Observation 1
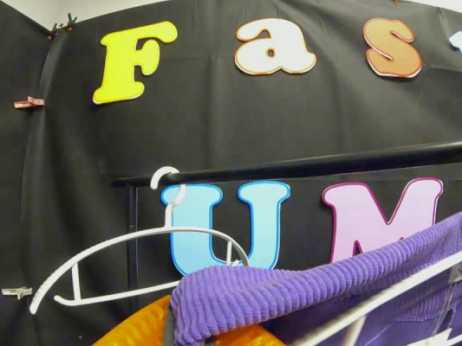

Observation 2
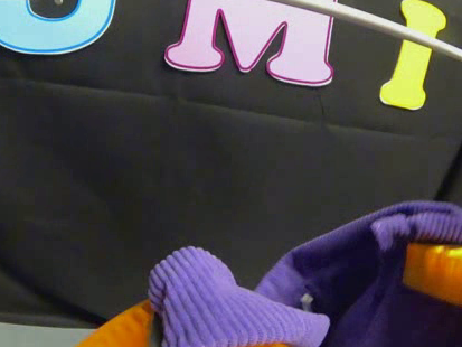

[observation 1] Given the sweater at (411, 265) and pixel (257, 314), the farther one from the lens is the sweater at (411, 265).
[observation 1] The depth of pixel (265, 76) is 73.1 cm.
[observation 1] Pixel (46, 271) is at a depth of 70.0 cm.
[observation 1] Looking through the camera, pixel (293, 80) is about 71.8 cm away.
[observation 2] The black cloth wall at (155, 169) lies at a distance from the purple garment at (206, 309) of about 61.3 cm.
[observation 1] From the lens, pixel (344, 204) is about 65.1 cm away.
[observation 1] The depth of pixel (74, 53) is 84.8 cm.
